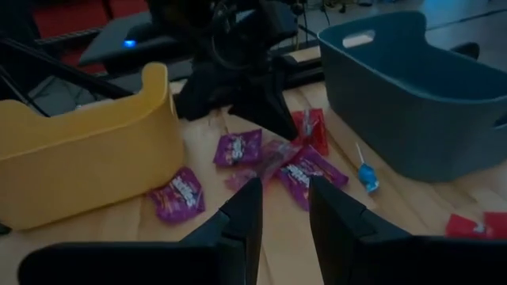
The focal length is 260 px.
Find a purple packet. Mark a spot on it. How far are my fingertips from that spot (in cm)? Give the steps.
Where the fingertips would meet: at (280, 187), depth ≈ 10.9 cm
Purple packet: at (238, 149), depth ≈ 37.7 cm
Ahead = object depth − fingertip depth = 37.7 − 10.9 = 26.8 cm
Right of the fingertips ≈ -3.5 cm
Down from the fingertips ≈ -1.0 cm
Total distance = √(ahead² + right² + down²) = √(26.8² + (-3.5)² + (-1.0)²) = 27.0 cm
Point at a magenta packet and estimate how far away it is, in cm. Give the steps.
Position in the image: (178, 198)
Edges: (156, 212), (200, 184)
Apparent span = √((200 − 156)² + (212 − 184)²) = 52 px
Physical span ≈ 6.2 cm
Distance from the camera = focal length × physical span ÷ apparent span = 260 × 6.2 ÷ 52 = 31.0 cm
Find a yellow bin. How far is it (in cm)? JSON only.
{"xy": [85, 157], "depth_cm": 27.9}
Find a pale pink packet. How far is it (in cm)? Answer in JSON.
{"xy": [279, 150], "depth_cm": 36.8}
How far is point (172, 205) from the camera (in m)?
0.309
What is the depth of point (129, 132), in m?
0.276
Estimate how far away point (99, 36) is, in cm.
87.5
